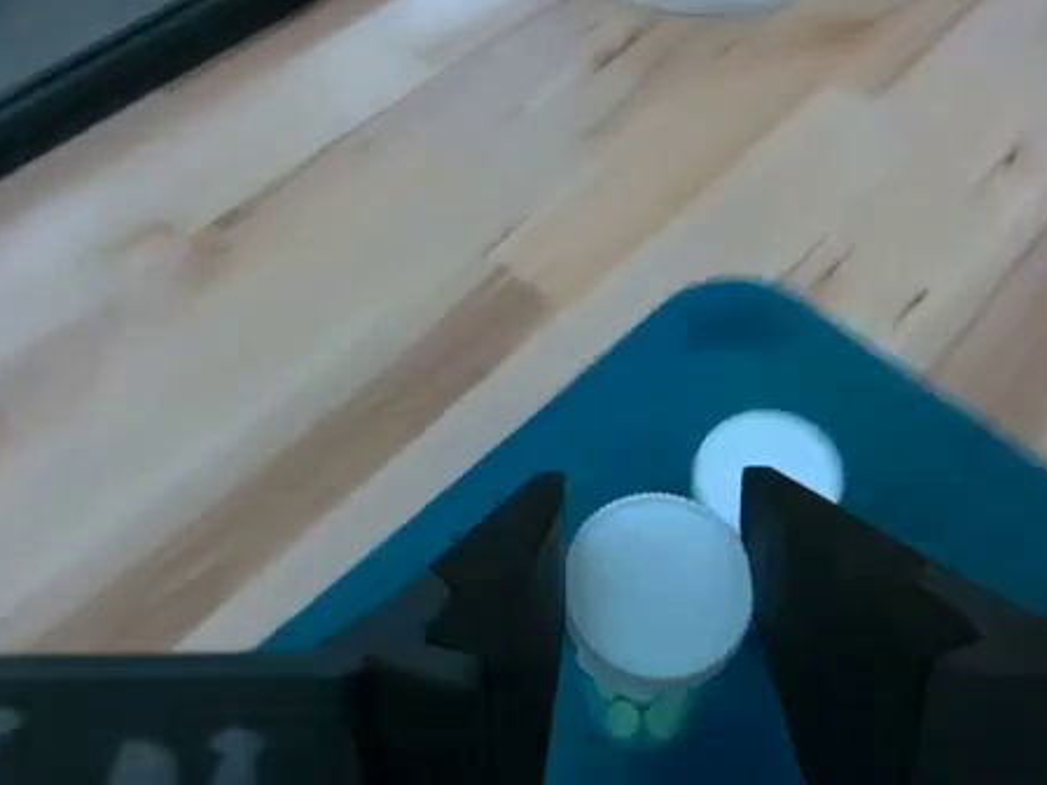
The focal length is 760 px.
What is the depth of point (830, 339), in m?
0.150
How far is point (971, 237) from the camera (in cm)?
24.5
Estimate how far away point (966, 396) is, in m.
0.214
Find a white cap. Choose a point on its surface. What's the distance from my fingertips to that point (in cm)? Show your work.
Where the fingertips would meet: at (652, 504), depth ≈ 11.0 cm
White cap: at (655, 564), depth ≈ 10.2 cm
Ahead = object depth - fingertip depth = 10.2 - 11.0 = -0.8 cm
Right of the fingertips ≈ 0.0 cm
Down from the fingertips ≈ 0.7 cm
Distance = √(ahead² + right² + down²) = √((-0.8)² + 0.0² + 0.7²) = 1.1 cm
